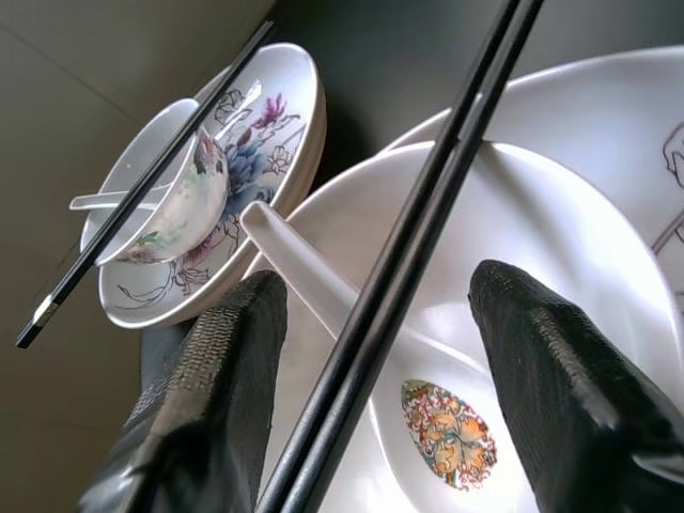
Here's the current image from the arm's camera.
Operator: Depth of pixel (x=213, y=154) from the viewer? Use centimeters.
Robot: Pixel (x=213, y=154) sits about 27.9 centimeters away.
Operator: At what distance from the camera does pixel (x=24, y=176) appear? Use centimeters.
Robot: 42.8 centimeters, roughly.
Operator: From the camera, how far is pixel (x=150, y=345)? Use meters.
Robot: About 0.306 meters.
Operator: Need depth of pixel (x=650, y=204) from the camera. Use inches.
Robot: Close to 5.1 inches.
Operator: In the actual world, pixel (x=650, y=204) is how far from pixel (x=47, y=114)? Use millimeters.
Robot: About 487 millimeters, straight-line.
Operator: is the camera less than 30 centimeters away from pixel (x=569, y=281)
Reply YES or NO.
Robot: YES
